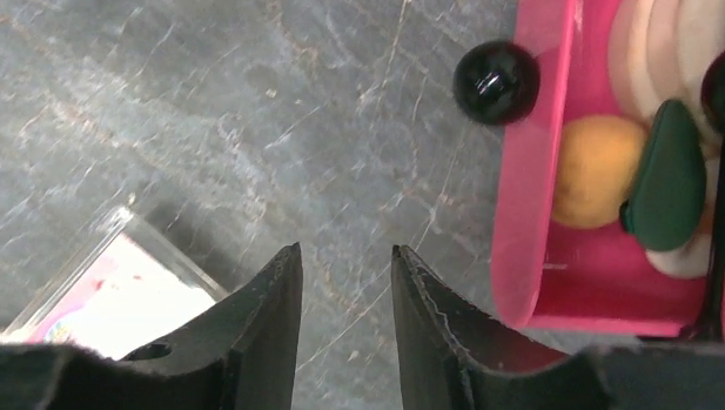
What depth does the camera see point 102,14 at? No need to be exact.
Its depth is about 20 cm.
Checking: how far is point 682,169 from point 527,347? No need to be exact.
About 12 cm apart.
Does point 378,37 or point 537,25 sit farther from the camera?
Looks like point 378,37.
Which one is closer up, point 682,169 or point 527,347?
That would be point 527,347.
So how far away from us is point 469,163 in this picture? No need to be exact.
It's 22 cm away.
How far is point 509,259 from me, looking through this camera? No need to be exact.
Around 19 cm.
